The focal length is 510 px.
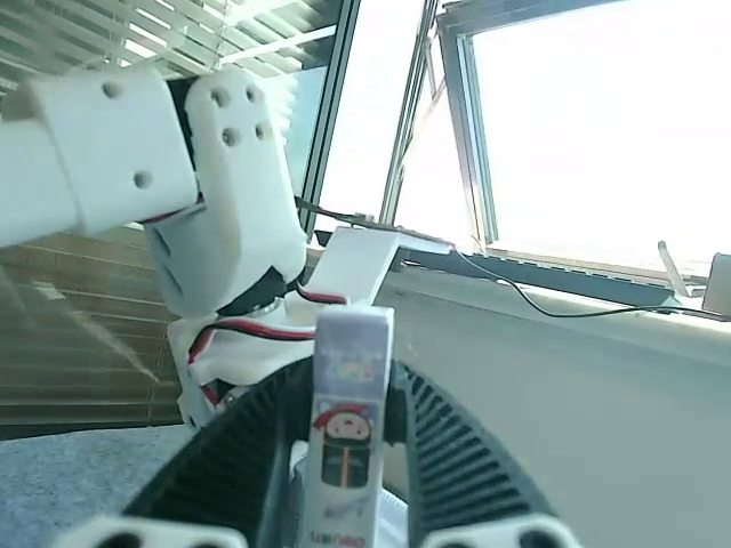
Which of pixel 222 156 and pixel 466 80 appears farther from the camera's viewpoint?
pixel 466 80

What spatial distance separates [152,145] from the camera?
0.429 ft

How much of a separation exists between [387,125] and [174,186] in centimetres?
81.1

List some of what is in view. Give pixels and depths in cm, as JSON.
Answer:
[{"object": "small white eraser", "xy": [345, 438], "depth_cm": 11.2}]

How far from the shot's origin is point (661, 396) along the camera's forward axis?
1.434ft

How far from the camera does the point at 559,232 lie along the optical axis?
926 mm

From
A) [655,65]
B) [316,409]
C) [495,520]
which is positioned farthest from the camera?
[655,65]

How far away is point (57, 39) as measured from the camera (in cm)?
59.8

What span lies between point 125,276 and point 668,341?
0.64m

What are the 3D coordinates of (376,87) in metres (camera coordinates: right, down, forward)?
(-0.004, -0.320, 0.881)

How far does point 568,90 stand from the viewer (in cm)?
84.7

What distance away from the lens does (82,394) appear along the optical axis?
2.230 ft

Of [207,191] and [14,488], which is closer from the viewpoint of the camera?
[207,191]

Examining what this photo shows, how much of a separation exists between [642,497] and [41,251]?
70.0cm

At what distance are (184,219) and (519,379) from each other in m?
0.45

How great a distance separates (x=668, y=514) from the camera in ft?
1.40

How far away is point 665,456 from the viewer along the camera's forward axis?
0.43 m

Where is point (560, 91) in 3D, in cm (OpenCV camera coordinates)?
(30.1, -30.3, 85.7)
